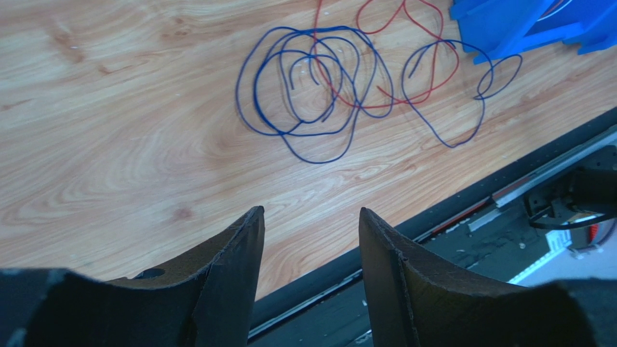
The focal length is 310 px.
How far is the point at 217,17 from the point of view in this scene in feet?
0.960

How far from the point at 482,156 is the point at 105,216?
0.435 meters

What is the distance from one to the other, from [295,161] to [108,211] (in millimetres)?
179

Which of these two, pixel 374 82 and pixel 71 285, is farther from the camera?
pixel 374 82

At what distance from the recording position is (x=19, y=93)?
249mm

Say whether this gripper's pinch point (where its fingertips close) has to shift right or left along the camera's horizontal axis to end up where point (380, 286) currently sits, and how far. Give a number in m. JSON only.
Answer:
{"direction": "right", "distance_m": 0.022}

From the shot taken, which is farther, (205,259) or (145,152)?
(145,152)

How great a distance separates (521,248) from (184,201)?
1.467 ft

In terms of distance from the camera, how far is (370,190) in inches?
14.20

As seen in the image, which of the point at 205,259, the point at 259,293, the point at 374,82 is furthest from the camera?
the point at 374,82

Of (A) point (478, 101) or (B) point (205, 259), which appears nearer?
(B) point (205, 259)

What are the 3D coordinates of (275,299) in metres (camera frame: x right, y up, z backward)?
(-0.040, -0.133, -0.337)

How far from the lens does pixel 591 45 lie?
1.335ft

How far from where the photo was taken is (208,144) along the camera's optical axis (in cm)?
30.0

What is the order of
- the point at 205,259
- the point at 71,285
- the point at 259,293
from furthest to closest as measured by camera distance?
the point at 259,293
the point at 205,259
the point at 71,285

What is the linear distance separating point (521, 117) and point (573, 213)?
173 mm

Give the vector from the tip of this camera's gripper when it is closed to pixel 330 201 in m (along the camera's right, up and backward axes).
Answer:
(0.021, -0.008, -0.197)

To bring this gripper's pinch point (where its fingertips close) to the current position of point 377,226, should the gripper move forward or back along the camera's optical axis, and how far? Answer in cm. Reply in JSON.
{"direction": "back", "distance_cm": 3.4}

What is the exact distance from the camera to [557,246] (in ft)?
1.524

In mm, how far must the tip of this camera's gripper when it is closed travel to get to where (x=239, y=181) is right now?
179

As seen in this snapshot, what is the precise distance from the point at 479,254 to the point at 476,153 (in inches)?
5.36

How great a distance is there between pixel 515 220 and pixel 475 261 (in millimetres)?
88

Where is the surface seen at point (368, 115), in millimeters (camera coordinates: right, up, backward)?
(63, 68, -352)

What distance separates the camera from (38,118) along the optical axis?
0.255 metres

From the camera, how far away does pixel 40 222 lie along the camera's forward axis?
26.1 cm

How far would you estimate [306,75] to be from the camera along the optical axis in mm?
325

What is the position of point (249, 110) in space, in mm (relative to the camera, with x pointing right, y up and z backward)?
(-63, 65, -309)
